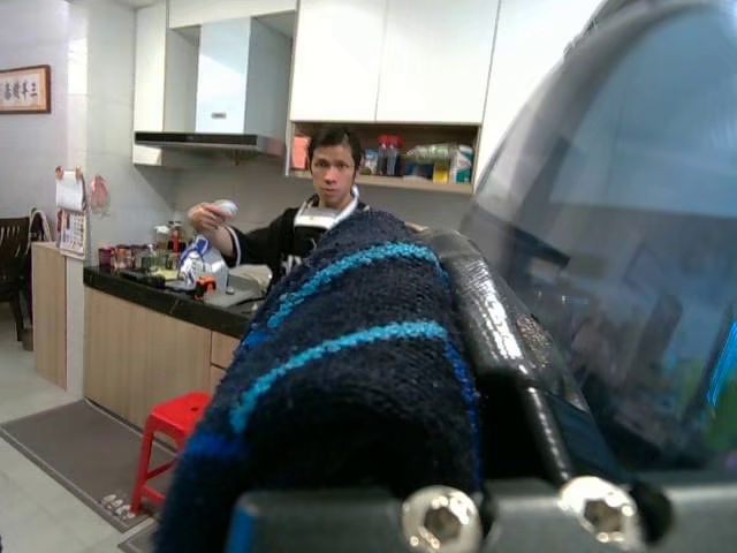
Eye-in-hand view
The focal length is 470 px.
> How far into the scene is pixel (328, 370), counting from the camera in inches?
2.8 in.
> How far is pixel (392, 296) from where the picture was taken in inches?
2.6 in.
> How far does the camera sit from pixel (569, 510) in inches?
2.4 in.
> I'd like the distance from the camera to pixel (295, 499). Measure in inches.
2.5 in.
